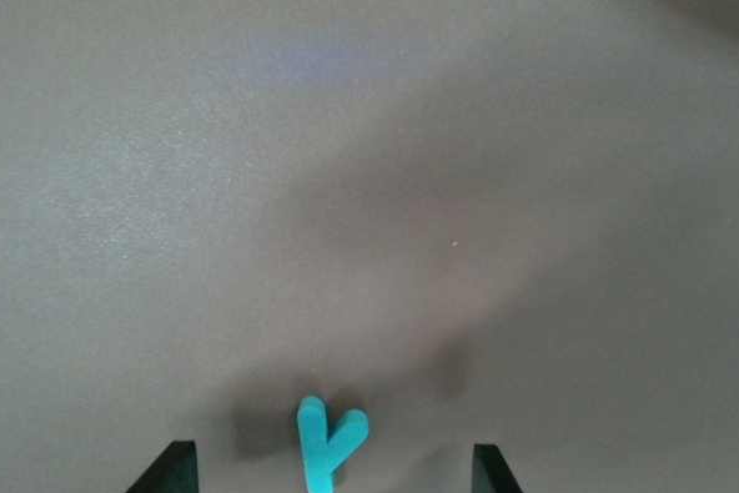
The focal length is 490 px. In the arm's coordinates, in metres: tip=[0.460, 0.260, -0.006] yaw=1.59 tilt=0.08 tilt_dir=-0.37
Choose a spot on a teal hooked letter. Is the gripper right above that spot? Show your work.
Teal hooked letter: pixel (325, 449)
Spot straight below the gripper: (339, 456)
Offset right in the image ≈ -0.005 m
Offset up in the image ≈ 0.006 m
Image right, in the arm's axes = (cos(yaw), sin(yaw)) = (cos(1.59), sin(1.59)) = (-0.019, 1.000)
Image up, in the arm's axes = (-sin(yaw), cos(yaw)) = (-1.000, -0.019)
Move = offset right * image right + offset up * image up = -0.005 * (-0.019, 1.000) + 0.006 * (-1.000, -0.019) = (-0.006, -0.005) m
New position = tip + move = (0.460, 0.260) + (-0.006, -0.005) = (0.454, 0.255) m
Length of the move = sqrt((-0.006)^2 + (-0.005)^2) = 0.008 m
Lined up (within 0.02 m)? 0.008 < 0.02, so yes
